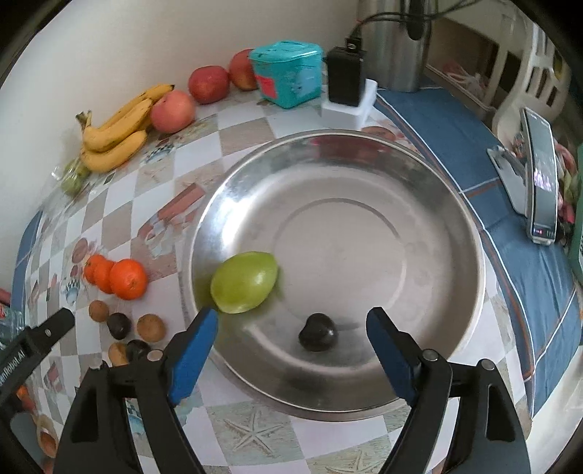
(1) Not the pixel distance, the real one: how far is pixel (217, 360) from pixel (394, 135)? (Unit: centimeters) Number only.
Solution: 29.0
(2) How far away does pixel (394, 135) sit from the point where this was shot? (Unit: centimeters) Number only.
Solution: 22.5
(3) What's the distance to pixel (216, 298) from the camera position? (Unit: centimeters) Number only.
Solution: 14.7
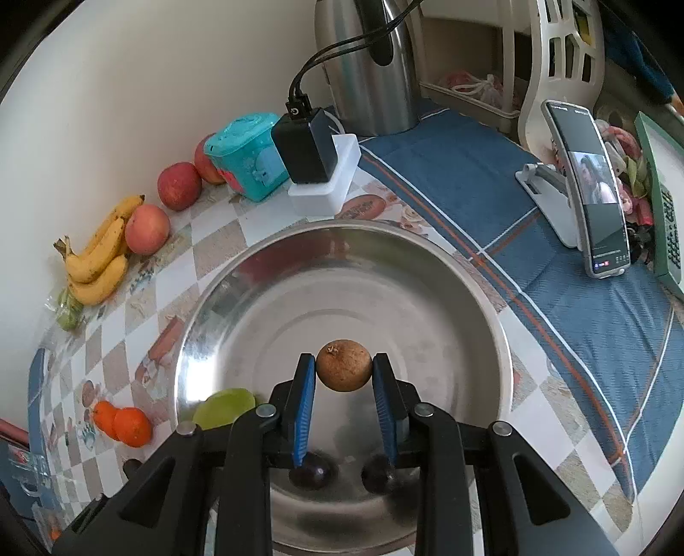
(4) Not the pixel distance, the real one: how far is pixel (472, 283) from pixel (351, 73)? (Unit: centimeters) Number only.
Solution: 30.2
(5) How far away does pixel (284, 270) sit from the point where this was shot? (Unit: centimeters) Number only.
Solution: 21.3
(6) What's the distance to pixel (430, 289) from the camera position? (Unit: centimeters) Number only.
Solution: 17.4
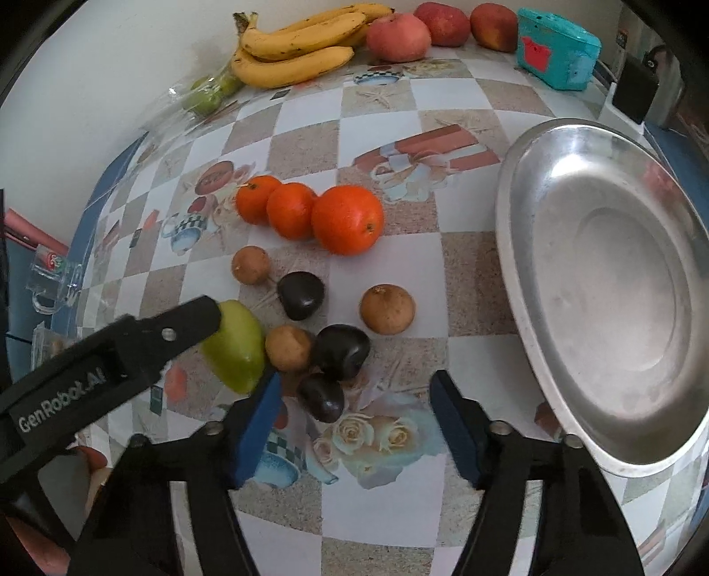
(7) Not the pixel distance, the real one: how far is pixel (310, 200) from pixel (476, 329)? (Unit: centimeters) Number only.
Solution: 11.6
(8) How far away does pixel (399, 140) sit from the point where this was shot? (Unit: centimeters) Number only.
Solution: 17.5
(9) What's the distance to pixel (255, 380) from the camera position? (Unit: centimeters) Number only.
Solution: 13.4
